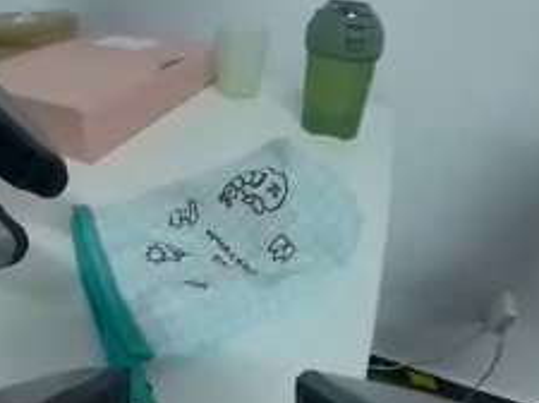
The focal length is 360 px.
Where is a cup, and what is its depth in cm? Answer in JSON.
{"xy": [240, 49], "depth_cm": 47.0}
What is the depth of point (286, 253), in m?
0.224
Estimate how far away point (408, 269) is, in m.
0.765
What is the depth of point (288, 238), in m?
0.223
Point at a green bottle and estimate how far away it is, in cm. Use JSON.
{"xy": [343, 32], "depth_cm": 34.8}
